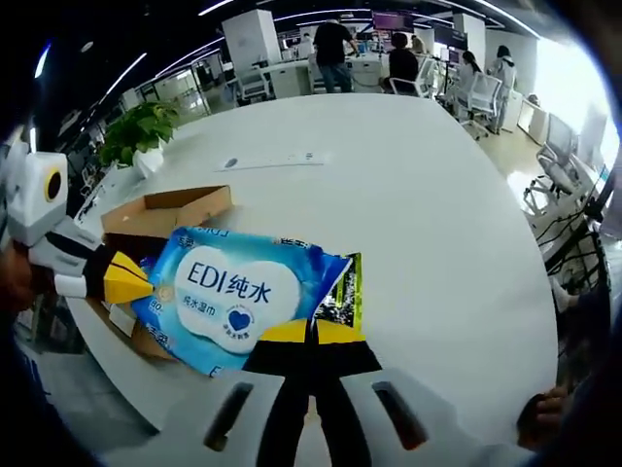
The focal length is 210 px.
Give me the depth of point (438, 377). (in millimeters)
~149 mm.
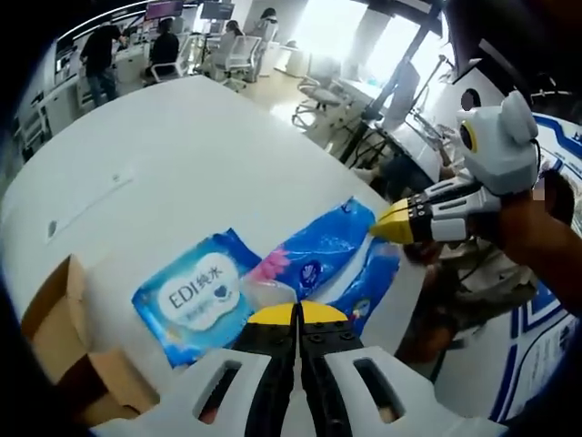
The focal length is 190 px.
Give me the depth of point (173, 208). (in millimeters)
~269 mm.
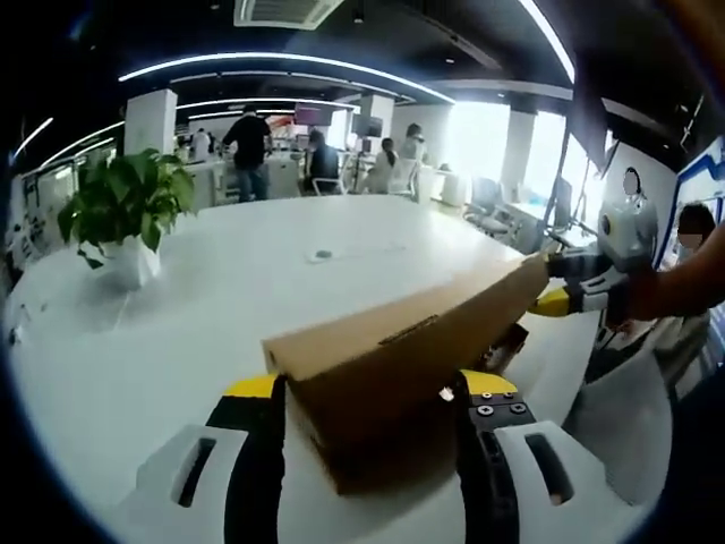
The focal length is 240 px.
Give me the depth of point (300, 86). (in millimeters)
~4611 mm.
